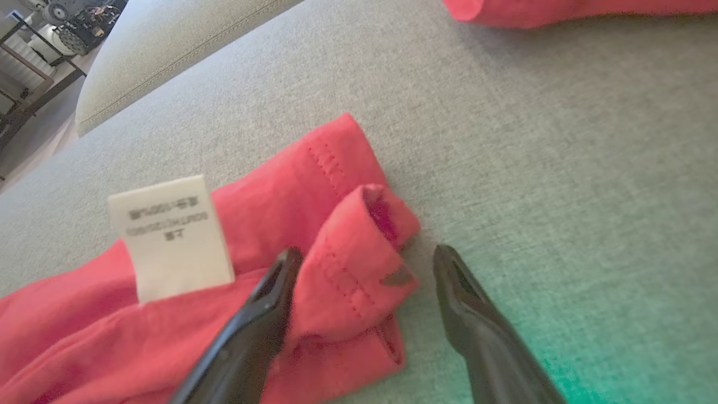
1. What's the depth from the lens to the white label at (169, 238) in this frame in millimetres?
93
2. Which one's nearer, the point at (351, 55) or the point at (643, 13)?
point at (643, 13)
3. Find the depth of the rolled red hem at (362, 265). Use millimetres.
82
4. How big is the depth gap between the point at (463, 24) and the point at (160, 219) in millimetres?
66
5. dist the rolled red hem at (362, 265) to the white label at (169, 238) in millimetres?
57
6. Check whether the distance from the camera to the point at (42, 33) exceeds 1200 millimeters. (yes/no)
yes
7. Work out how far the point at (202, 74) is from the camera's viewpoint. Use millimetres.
264
